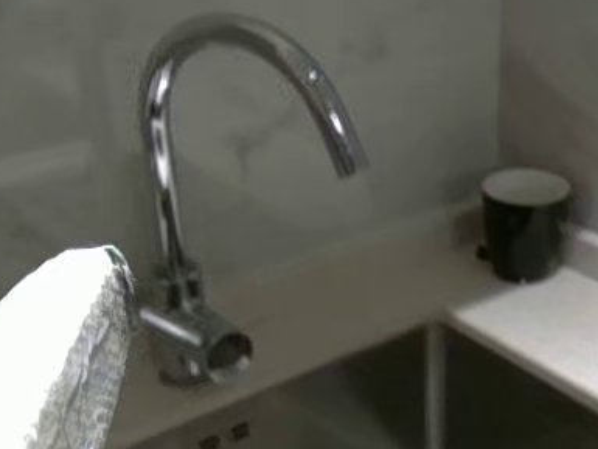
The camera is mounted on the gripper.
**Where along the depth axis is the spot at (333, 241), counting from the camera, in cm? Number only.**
104.6

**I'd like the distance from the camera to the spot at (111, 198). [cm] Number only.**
88.6

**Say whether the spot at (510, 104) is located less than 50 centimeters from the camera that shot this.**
nope

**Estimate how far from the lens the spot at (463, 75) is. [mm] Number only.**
1070

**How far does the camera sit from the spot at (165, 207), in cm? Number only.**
84.6

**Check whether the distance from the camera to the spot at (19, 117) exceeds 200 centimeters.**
nope

